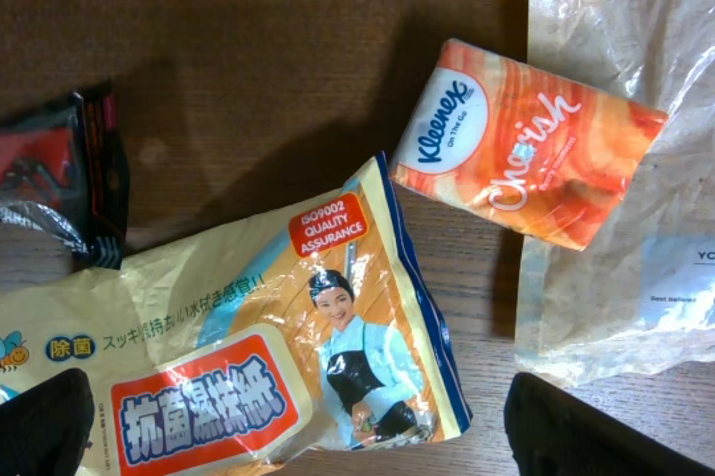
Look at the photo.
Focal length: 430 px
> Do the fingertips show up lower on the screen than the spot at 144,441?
no
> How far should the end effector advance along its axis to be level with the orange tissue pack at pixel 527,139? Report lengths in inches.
about 3.0 inches
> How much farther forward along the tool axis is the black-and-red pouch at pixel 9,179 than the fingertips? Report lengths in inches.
about 3.9 inches
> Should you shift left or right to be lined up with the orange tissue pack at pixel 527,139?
right
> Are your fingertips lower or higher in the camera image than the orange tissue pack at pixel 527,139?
lower
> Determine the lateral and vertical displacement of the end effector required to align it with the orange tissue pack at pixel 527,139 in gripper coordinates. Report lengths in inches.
right 3.1 inches, then up 1.6 inches
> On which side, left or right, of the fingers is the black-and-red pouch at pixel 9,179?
left
